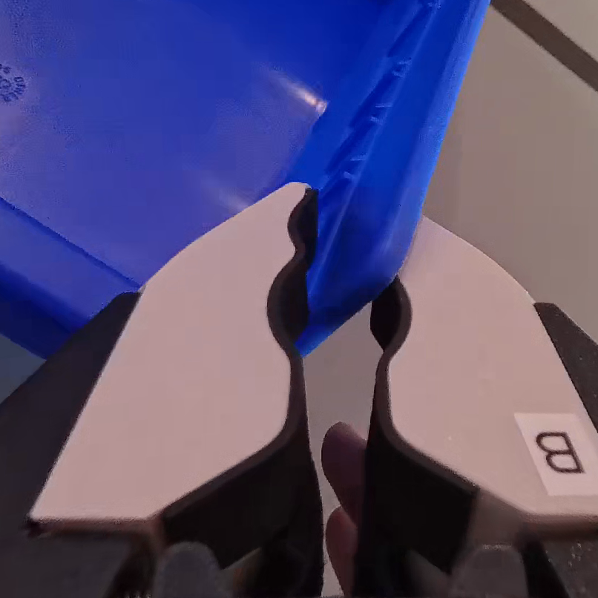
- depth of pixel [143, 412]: 79 millimeters
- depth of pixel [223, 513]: 71 millimeters
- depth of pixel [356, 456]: 207 millimeters
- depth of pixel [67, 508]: 70 millimeters
